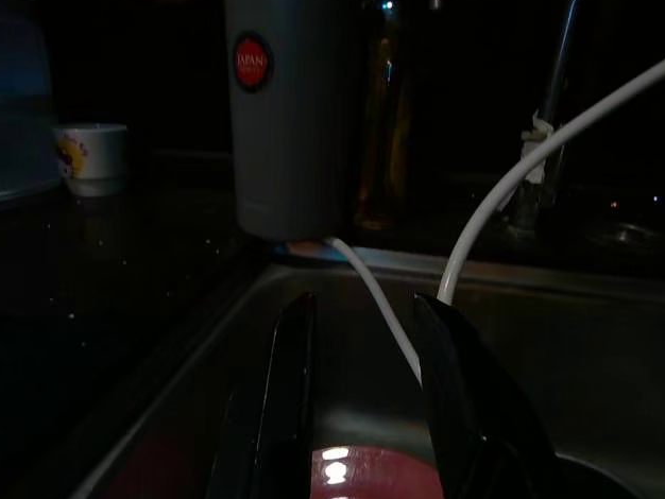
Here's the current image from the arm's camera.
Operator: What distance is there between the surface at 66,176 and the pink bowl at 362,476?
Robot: about 486 millimetres
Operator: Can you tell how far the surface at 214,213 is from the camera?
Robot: about 494 millimetres
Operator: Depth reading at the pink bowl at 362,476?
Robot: about 339 millimetres
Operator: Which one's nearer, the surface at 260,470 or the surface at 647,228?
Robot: the surface at 260,470
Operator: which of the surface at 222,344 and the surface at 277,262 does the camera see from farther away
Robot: the surface at 277,262
